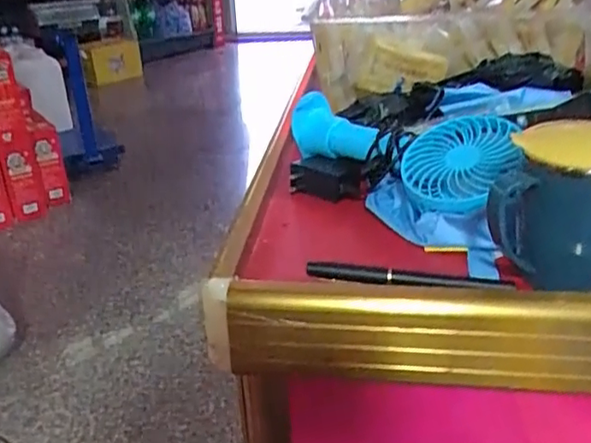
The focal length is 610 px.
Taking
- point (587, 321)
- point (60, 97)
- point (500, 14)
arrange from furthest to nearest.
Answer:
point (60, 97) > point (500, 14) > point (587, 321)

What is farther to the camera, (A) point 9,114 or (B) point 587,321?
(A) point 9,114

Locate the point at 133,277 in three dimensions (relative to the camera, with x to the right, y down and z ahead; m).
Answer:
(-0.436, 0.151, 1.633)

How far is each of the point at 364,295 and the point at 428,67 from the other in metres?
0.332

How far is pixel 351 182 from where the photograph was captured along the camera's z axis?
55.7cm

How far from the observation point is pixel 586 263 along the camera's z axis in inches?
16.34

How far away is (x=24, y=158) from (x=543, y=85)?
153.2 cm

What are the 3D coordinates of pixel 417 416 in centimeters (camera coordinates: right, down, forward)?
(10.5, 16.7, 52.2)

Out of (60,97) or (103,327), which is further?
(60,97)

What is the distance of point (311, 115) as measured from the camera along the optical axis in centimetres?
57.4

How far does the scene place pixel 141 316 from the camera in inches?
58.16

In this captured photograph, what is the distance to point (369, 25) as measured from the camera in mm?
646

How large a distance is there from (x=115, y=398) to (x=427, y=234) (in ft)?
3.100

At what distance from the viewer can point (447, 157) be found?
0.505 metres

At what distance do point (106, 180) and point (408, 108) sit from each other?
1617mm

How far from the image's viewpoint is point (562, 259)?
41.5cm

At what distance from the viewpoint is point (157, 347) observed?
1.408m

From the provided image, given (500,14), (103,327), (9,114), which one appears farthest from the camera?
(9,114)

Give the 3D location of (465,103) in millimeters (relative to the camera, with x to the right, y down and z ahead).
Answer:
(165, -114, 592)

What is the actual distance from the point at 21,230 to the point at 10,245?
106mm

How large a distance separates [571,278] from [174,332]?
3.583 feet

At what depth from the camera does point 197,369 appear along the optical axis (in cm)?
130.0

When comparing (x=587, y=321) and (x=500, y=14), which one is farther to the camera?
(x=500, y=14)
